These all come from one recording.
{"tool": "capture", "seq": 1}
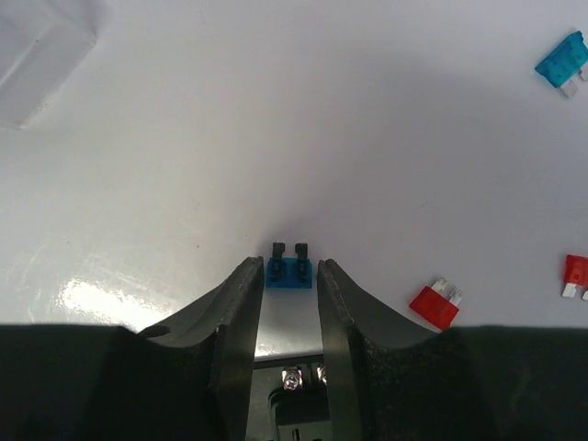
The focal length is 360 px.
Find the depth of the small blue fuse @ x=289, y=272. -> Around 0.151 metres.
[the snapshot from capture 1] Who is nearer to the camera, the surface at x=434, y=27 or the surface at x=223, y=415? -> The surface at x=223, y=415.
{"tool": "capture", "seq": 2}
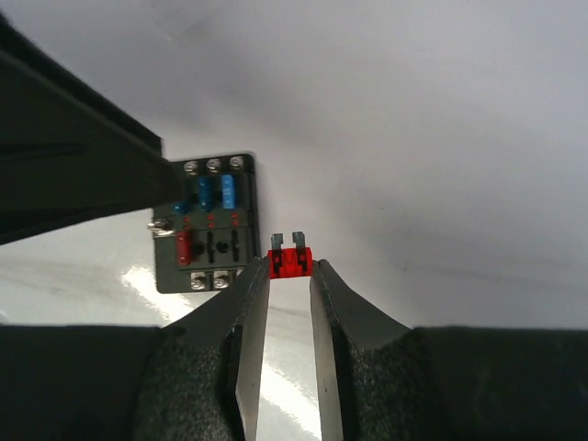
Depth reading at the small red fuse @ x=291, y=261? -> Around 0.147 metres.
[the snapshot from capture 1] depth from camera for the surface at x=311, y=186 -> Around 0.149 metres.
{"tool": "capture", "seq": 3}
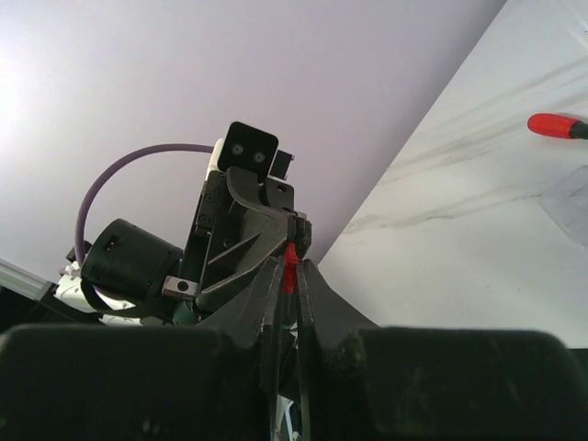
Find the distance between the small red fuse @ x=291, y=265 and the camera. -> Around 0.133 metres.
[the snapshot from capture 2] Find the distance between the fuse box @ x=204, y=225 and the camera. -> Around 0.214 metres.
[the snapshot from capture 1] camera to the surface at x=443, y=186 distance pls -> Around 0.149 metres.
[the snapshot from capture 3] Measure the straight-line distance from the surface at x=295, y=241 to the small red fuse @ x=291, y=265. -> Around 0.025 metres.
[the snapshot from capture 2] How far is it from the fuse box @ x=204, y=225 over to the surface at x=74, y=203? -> Around 0.112 metres.
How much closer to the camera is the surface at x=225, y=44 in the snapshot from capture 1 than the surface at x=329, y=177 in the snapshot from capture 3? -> 0.594 metres.
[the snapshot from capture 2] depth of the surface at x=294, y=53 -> Around 0.231 metres.
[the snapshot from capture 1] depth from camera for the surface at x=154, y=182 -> Around 0.147 metres.
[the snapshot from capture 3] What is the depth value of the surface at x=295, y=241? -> Around 0.156 metres.
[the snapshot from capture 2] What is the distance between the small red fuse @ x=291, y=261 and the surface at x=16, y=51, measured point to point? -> Around 0.109 metres.
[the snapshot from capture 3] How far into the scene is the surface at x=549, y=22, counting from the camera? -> Around 0.499 metres.
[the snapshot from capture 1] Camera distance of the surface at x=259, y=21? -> Around 0.139 metres.
